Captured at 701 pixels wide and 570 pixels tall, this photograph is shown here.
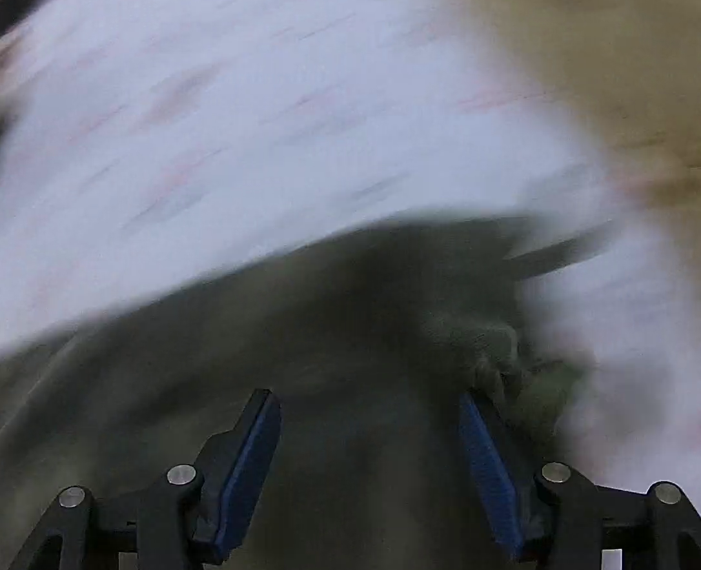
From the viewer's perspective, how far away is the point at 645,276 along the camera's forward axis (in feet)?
0.510

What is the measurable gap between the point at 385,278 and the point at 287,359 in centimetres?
5.4

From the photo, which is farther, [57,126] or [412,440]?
[57,126]

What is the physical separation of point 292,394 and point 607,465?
13.4cm

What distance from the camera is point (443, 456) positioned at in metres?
0.138

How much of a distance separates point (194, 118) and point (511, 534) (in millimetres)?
261

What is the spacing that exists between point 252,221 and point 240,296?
0.127 feet

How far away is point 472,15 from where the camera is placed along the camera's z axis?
235mm

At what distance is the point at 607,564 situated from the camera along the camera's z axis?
0.110 metres

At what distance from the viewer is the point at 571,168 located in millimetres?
182

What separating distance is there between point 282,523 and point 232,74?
0.265 metres

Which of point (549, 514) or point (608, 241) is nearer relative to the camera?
point (549, 514)

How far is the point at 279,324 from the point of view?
0.547 ft

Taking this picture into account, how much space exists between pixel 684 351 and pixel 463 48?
226 mm

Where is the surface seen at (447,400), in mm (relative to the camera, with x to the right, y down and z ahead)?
(37, 45, 146)

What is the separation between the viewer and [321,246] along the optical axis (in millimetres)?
178

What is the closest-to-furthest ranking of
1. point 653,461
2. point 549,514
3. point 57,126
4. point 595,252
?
point 549,514, point 653,461, point 595,252, point 57,126

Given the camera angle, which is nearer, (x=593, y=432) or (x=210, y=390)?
(x=593, y=432)

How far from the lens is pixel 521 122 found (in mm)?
196

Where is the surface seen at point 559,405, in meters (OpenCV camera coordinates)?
(0.084, 0.048, 0.139)

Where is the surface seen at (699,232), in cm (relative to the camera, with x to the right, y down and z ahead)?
(18.8, -3.1, 15.3)

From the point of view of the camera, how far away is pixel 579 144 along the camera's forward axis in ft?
0.616

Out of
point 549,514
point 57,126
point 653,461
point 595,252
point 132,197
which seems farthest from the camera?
point 57,126
